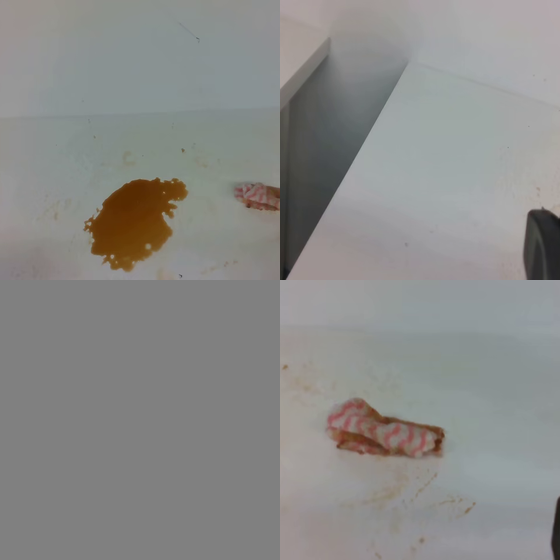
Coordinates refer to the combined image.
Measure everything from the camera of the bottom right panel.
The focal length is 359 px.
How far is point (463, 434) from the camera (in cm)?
37.7
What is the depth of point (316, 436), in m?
0.36
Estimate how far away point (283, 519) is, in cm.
28.2
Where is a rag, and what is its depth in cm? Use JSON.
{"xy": [384, 431], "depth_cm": 32.8}
